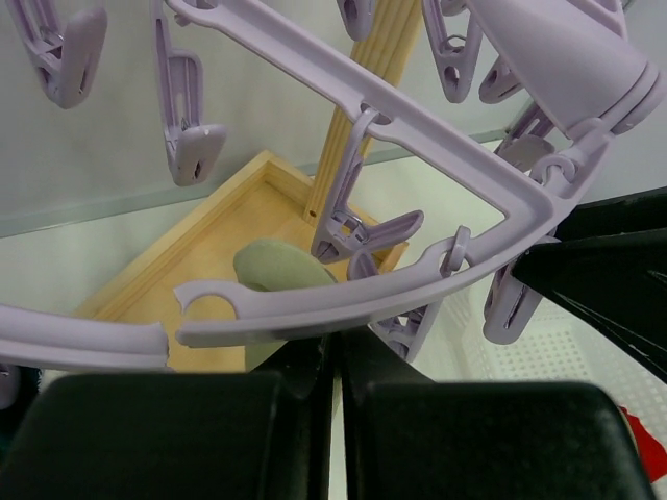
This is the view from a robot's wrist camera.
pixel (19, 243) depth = 47 cm.
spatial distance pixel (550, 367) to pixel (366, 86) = 54 cm.
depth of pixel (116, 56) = 39 cm.
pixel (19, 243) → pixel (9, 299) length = 7 cm.
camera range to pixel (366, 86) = 13 cm.
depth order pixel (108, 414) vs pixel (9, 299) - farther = Pixel (9, 299).
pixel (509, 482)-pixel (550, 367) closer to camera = Pixel (509, 482).
